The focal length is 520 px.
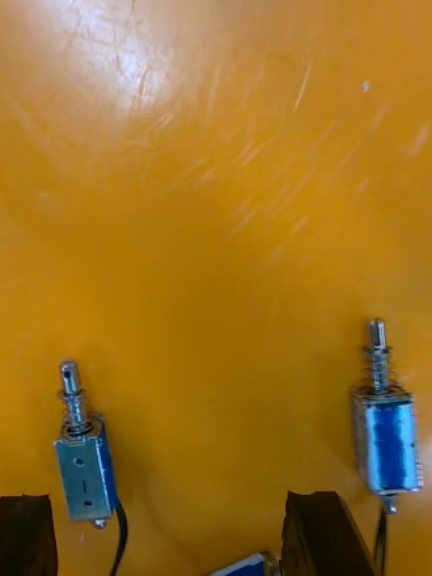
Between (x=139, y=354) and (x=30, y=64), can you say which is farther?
(x=139, y=354)

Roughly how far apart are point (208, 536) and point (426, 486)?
0.08 metres

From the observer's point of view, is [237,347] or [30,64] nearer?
[30,64]

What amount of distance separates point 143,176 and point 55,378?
7.1 cm

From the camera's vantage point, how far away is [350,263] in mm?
160

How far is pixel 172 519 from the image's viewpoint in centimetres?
17.9

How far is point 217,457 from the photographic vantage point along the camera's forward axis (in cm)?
17.4

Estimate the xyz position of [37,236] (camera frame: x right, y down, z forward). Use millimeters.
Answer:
(-54, -16, 151)

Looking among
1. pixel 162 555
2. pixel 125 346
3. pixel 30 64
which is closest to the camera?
pixel 30 64

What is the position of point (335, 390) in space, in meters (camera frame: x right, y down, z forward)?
(0.038, 0.033, 0.171)

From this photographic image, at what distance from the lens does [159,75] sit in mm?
142

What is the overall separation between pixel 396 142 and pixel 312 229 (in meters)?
0.04

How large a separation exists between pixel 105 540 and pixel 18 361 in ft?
0.23

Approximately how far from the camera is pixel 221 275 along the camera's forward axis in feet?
0.52

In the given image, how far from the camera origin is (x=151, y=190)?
0.15m

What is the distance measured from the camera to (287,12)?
0.14 m

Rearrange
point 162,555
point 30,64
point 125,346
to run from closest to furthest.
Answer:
1. point 30,64
2. point 125,346
3. point 162,555

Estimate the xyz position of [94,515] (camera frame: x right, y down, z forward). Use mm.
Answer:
(-38, 71, 160)

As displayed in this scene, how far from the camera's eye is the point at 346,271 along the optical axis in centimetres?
16.1

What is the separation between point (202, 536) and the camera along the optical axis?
18.2 centimetres

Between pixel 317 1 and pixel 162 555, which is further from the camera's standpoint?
pixel 162 555

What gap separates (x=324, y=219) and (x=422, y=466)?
0.09 metres

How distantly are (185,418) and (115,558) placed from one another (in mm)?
60
